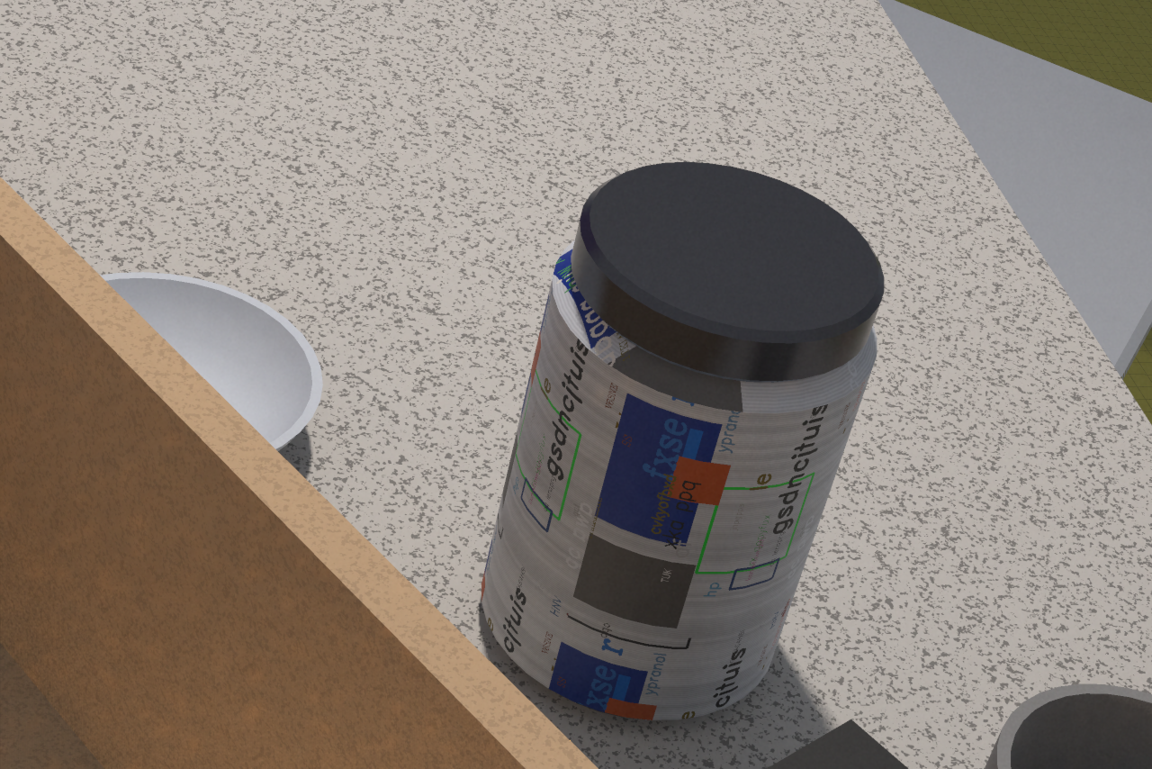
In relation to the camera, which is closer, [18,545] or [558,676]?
[18,545]

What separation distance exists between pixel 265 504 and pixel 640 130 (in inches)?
16.65

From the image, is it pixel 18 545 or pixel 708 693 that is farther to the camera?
pixel 708 693

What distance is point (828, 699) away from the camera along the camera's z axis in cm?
60.5

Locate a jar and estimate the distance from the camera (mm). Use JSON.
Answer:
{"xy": [679, 438], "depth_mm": 522}

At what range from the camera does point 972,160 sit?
86.7cm

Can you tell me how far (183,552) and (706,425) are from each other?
0.415 ft

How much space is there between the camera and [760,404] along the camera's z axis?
0.52 meters

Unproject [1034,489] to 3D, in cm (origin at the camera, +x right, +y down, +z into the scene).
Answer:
(14.5, 3.3, 70.1)

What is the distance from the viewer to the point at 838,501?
0.68m

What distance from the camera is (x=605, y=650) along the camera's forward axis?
564 mm

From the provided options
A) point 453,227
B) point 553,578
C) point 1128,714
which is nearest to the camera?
point 1128,714

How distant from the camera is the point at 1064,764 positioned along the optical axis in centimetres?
50.8

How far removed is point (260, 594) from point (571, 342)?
0.378 feet

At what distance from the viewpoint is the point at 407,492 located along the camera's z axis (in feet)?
2.10

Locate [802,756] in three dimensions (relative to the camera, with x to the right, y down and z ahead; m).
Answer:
(0.054, 0.088, 0.527)

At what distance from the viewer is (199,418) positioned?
454 millimetres
